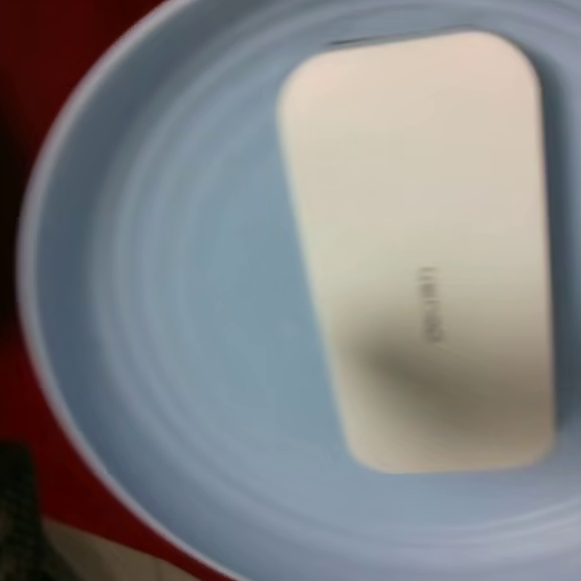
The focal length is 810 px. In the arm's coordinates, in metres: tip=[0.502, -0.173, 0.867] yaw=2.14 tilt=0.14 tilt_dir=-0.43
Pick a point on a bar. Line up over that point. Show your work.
Bar: at (425, 249)
Going straight down, the gripper lands at: (364, 229)
Offset right in the picture: about 0.016 m
Offset up in the picture: about -0.005 m
Picture right, in the arm's axes = (cos(yaw), sin(yaw)) = (cos(2.14), sin(2.14)) = (-0.539, 0.842)
Picture up, in the arm's axes = (-sin(yaw), cos(yaw)) = (-0.842, -0.539)
Move = offset right * picture right + offset up * picture up = 0.016 * (-0.539, 0.842) + (-0.005) * (-0.842, -0.539) = (-0.004, 0.016) m
Goal = tip + move = (0.502, -0.173) + (-0.004, 0.016) = (0.498, -0.157) m
Distance to move = sqrt((-0.004)^2 + 0.016^2) = 0.016 m
Lined up already (within 0.02 m)? 0.016 < 0.02, so yes
